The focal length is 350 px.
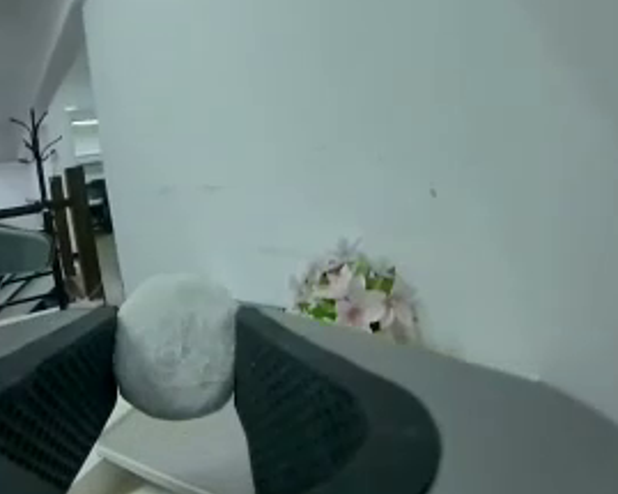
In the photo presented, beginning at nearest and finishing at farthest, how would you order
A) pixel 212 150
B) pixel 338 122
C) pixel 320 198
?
pixel 338 122
pixel 320 198
pixel 212 150

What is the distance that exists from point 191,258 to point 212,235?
16.7 cm

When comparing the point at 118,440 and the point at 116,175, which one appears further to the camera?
the point at 116,175

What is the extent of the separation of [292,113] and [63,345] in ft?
2.13

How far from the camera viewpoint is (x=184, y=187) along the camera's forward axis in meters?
1.01

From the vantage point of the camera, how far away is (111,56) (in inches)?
45.79

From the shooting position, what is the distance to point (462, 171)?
19.69 inches

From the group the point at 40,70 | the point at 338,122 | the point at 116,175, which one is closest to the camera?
the point at 338,122

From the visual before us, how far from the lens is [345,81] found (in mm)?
565

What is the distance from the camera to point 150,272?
136.7 cm

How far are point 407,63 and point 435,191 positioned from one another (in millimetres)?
192

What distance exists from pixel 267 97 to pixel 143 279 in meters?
1.10

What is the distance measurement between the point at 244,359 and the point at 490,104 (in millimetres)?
473

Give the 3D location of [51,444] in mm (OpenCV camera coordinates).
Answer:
(-58, 56, 72)

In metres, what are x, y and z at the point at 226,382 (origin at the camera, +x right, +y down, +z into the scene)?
(-0.024, 0.045, 0.113)

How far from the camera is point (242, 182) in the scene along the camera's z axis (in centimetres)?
82.4

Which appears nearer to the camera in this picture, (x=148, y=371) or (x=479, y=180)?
(x=148, y=371)

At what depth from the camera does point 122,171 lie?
1358mm

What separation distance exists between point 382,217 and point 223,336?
524mm

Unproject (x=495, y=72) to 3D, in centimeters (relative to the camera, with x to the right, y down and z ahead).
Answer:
(25.7, -20.4, 42.5)

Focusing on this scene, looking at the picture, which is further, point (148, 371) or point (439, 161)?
point (439, 161)

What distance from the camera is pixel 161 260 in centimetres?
125.8

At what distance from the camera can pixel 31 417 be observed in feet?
0.21
